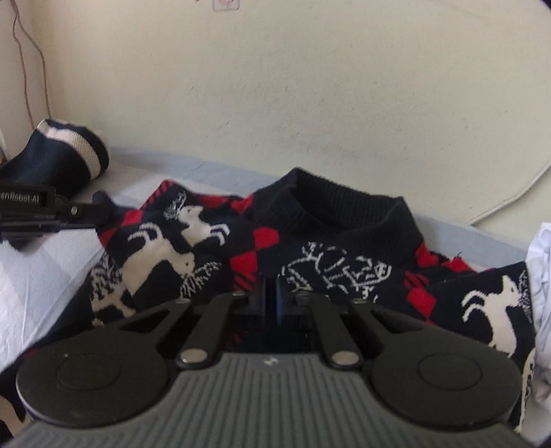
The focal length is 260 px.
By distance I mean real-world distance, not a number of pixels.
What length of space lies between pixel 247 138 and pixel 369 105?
0.536ft

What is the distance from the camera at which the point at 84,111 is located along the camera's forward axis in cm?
42.0

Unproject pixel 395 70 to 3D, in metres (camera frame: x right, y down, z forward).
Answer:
(0.122, -0.161, 0.202)

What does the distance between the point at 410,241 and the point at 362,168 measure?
0.117 m

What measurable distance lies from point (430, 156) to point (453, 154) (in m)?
0.028

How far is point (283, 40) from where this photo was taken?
0.226 m

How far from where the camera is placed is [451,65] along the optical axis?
170 millimetres

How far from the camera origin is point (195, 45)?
0.261m

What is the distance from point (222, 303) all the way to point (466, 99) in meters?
0.286

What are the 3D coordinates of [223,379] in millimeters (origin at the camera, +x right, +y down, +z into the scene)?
(-12, 33, 50)

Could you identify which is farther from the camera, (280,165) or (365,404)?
(280,165)

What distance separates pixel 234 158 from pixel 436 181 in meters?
0.269

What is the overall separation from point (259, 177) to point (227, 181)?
45 mm

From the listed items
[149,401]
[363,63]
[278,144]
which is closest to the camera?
[149,401]

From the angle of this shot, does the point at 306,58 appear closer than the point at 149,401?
No

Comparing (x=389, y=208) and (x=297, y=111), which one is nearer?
(x=389, y=208)

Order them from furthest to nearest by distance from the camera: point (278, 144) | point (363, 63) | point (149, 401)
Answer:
point (278, 144) → point (363, 63) → point (149, 401)

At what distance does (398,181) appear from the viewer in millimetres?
277

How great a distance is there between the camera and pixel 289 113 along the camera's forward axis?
282 millimetres

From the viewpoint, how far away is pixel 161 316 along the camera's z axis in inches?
3.14

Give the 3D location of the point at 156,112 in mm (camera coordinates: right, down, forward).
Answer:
(-192, -191, 354)

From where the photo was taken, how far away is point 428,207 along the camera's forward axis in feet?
0.912

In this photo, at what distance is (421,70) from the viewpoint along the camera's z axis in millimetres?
190
